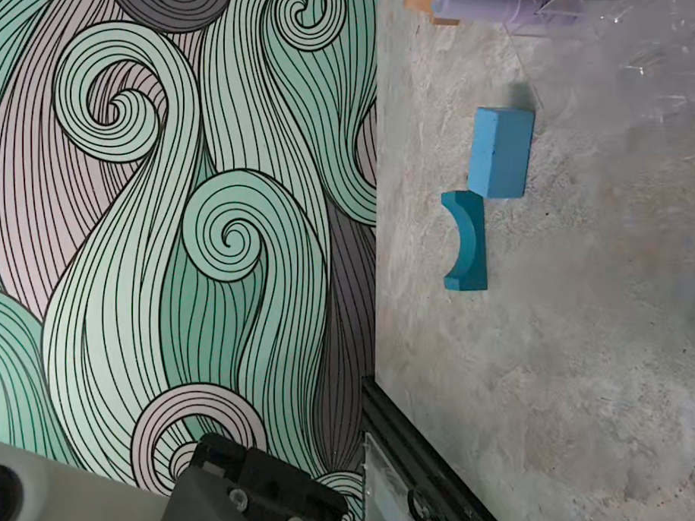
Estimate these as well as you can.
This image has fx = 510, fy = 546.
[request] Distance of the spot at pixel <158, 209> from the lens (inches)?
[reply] I'd estimate 23.4 inches.
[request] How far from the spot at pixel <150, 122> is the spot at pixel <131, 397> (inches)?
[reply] Estimated: 12.4 inches.
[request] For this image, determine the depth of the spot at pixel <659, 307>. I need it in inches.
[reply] 11.1 inches.
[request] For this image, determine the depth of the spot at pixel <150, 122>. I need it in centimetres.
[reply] It's 57.4 centimetres away.
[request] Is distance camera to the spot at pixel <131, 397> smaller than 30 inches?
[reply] yes
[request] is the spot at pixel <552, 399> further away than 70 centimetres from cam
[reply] no
